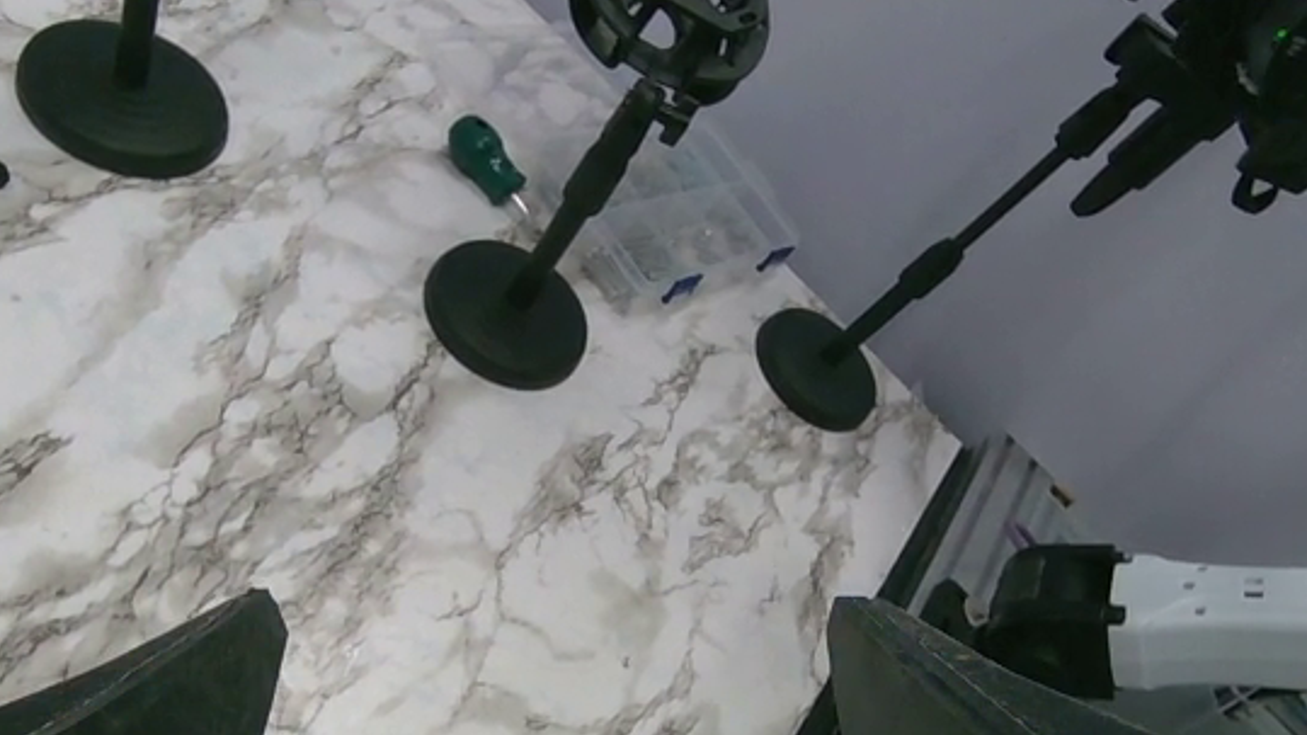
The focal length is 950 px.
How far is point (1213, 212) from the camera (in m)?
0.665
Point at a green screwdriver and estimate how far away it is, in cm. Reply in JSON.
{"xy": [478, 151], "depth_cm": 64.3}
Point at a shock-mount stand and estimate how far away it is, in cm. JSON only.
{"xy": [505, 311], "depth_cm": 59.5}
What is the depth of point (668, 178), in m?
0.741
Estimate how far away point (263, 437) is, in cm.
48.9
